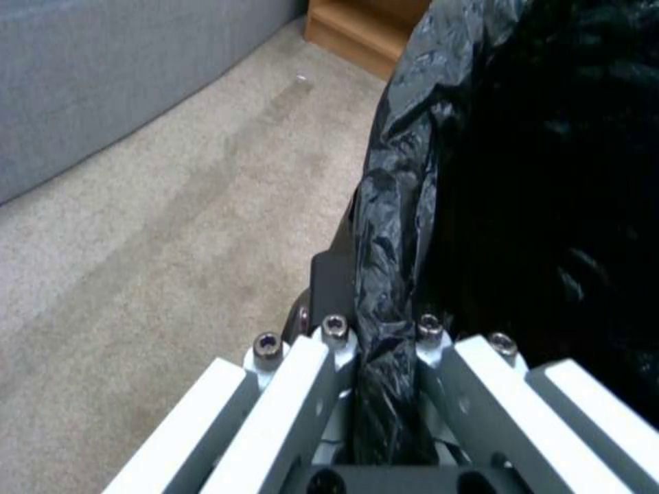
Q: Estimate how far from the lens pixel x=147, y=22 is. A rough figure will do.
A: I'd say 0.53 m.
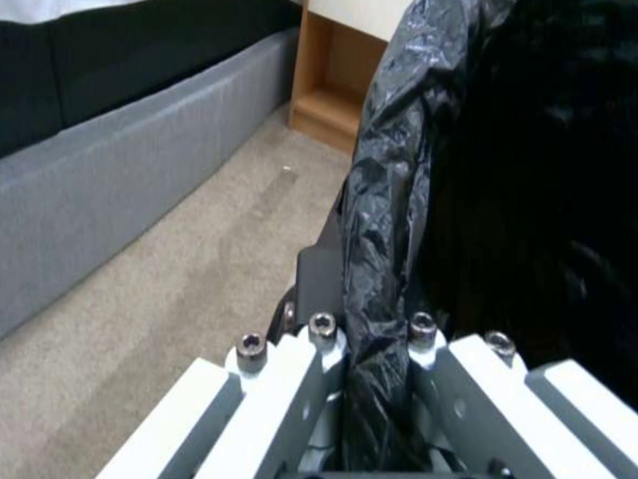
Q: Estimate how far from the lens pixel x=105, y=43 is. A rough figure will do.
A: I'd say 0.52 m.
